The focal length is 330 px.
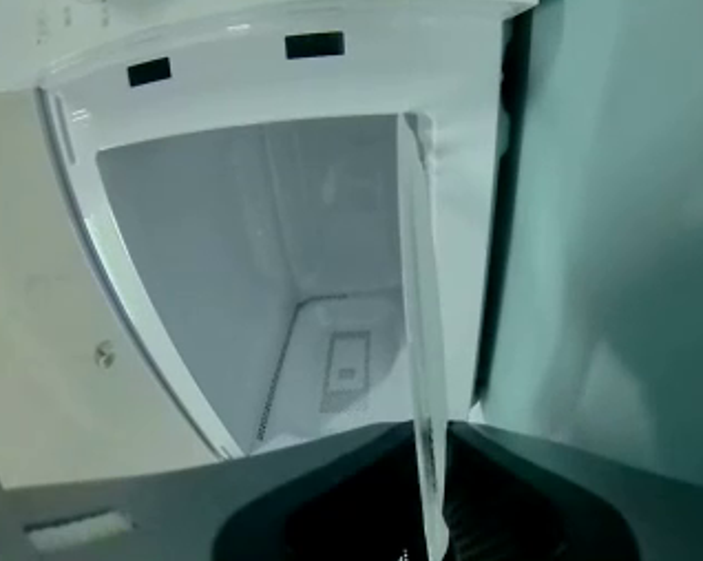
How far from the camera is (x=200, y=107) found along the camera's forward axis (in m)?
0.145

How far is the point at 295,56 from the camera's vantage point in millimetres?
130

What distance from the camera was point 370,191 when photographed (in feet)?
1.462

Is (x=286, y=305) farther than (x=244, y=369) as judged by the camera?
Yes

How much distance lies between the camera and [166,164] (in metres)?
0.233

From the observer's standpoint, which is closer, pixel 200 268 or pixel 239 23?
pixel 239 23

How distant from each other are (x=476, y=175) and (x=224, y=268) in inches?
9.93

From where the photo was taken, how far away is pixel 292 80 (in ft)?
0.451

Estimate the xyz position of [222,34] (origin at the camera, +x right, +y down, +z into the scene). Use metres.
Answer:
(-0.060, -0.102, 0.124)

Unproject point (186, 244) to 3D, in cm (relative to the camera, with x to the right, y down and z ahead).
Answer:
(-13.0, -2.7, 26.2)

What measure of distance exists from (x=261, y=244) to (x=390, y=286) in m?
0.203

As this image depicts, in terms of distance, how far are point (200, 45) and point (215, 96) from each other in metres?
0.024

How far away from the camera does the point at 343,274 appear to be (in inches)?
20.34

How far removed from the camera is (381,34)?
122 mm

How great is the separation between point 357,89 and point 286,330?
0.370 m

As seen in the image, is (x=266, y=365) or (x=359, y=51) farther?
(x=266, y=365)

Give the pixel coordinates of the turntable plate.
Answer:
(425, 347)

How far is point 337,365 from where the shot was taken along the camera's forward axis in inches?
17.29
